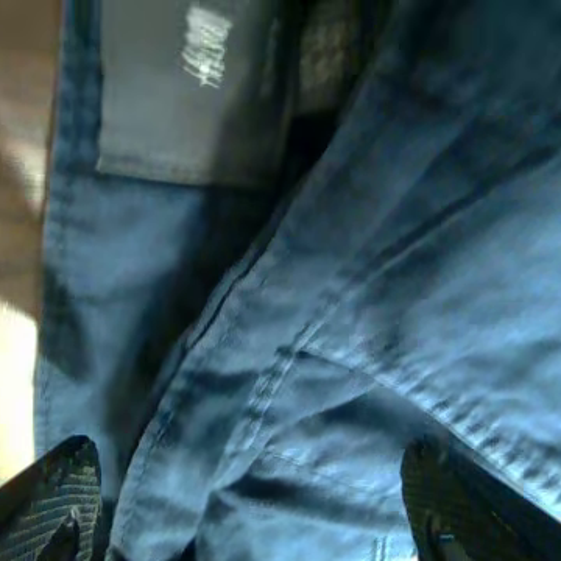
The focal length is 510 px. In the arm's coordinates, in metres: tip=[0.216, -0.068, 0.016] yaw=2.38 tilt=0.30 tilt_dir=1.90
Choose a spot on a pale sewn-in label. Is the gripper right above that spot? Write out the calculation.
Pale sewn-in label: pixel (179, 94)
Going straight down, the gripper lands at: (240, 430)
Offset right in the image ≈ -0.005 m
Offset up in the image ≈ 0.060 m
Image right, in the arm's axes = (cos(yaw), sin(yaw)) = (cos(2.38), sin(2.38)) = (-0.724, 0.690)
Image up, in the arm's axes = (-sin(yaw), cos(yaw)) = (-0.690, -0.724)
Move = offset right × image right + offset up × image up = -0.005 × (-0.724, 0.690) + 0.060 × (-0.690, -0.724) = (-0.038, -0.047) m
Target = tip + move = (0.216, -0.068) + (-0.038, -0.047) = (0.178, -0.115) m
Length of the move = √((-0.038)² + (-0.047)²) = 0.060 m
Lined up (within 0.02 m)? 0.060 ≥ 0.02, so no
